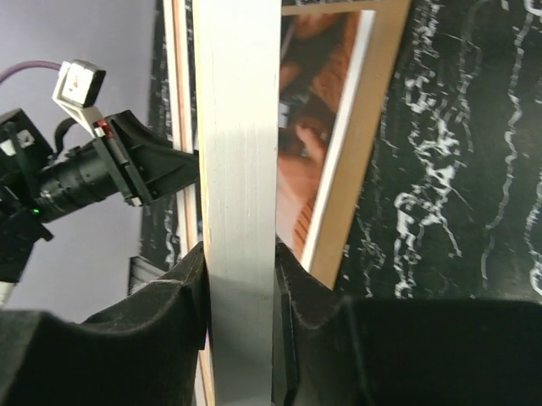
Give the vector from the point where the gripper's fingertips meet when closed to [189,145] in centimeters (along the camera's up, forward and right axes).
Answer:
(8.4, 26.3, -8.0)

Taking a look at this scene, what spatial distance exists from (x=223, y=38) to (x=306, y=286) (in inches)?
2.57

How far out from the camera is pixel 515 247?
0.362 meters

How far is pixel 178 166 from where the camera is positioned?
39.7 centimetres

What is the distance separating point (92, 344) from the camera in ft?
0.142

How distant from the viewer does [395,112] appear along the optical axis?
436 mm

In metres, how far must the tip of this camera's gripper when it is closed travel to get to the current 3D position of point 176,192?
0.276

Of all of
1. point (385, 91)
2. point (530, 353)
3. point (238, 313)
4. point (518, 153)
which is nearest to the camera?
point (530, 353)

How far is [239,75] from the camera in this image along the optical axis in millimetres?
93

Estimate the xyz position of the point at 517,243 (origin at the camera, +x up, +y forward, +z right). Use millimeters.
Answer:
(-39, 361, 240)

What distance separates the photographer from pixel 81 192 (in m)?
0.382

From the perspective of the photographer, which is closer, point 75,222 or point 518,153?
point 518,153

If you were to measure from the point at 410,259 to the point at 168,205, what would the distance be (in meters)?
0.485

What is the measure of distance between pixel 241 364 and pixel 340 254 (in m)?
0.375

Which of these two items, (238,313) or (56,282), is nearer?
(238,313)

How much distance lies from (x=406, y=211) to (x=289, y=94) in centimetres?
23.6

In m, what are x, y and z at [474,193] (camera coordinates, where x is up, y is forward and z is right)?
(0.010, 0.385, 0.210)

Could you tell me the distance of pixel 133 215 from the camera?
31.90 inches

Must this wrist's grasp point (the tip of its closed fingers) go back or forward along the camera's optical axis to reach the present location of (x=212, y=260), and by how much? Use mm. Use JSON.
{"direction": "back", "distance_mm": 40}

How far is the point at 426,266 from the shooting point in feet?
1.366

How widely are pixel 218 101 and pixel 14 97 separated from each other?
0.684 meters

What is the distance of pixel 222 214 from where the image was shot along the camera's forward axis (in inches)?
4.12

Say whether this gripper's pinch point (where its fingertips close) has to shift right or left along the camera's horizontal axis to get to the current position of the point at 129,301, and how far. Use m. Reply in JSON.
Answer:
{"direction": "left", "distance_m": 0.020}

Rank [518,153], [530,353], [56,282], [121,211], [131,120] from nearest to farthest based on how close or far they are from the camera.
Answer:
1. [530,353]
2. [518,153]
3. [131,120]
4. [56,282]
5. [121,211]

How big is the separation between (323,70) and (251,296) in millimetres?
440

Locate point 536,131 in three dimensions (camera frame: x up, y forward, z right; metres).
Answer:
(0.067, 0.351, 0.250)

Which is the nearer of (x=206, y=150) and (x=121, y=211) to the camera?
(x=206, y=150)
